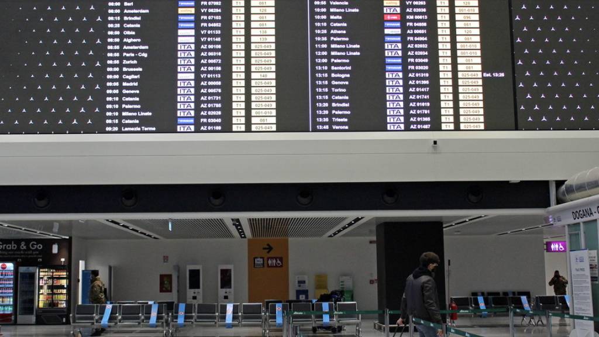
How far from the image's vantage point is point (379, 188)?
34.5ft

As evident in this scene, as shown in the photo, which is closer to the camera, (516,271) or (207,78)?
(207,78)

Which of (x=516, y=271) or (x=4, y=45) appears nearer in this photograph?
(x=4, y=45)

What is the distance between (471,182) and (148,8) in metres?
5.57

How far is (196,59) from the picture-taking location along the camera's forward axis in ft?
30.7

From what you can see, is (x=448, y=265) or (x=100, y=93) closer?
(x=100, y=93)

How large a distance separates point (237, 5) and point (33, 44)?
294 cm

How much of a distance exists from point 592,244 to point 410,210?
106 inches

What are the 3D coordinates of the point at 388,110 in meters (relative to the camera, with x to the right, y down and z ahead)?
(1.24, -0.80, 9.31)

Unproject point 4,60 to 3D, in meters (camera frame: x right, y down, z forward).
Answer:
(-4.14, -1.52, 9.38)

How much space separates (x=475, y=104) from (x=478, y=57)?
67 cm

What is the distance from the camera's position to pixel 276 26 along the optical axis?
943cm

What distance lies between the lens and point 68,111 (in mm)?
9273

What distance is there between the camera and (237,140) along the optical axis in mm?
9320

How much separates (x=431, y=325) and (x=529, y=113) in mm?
4036

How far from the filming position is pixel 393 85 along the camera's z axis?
9367 mm

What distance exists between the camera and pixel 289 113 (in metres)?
9.27

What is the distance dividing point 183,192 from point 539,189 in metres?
5.63

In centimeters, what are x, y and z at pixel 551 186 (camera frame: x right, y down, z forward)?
(392, 28, 1038)

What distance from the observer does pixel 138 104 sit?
9258mm

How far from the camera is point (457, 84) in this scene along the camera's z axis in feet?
30.8
